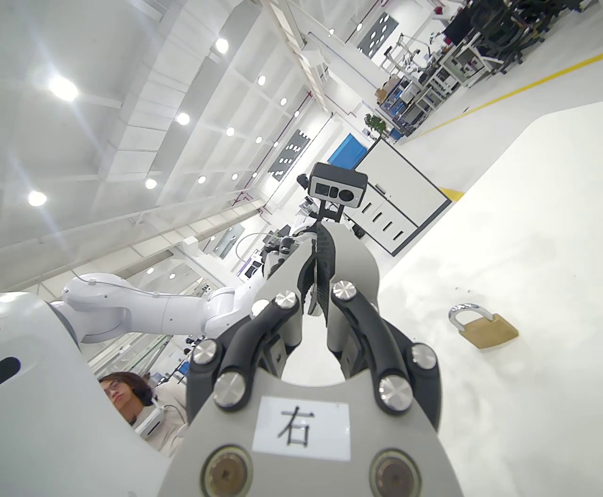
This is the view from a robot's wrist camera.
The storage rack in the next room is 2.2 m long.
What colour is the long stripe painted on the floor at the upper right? The stripe on the floor is yellow.
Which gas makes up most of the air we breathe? Nitrogen
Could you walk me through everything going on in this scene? A robot gripper reaches forward beside a white tabletop with a padlock lying on it. Behind it is a large, bright indoor workspace with ceiling lights, a white robot arm, cabinets and cluttered equipment. Part of a person's face and dark hair is visible at the lower left.
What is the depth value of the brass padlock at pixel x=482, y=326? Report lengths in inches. About 8.6 inches
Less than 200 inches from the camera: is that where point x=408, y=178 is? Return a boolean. True
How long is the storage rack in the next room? 2.2 m
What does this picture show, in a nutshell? It shows a tilted view from a robot's gripper next to a table holding a padlock, inside a large, brightly lit workspace.
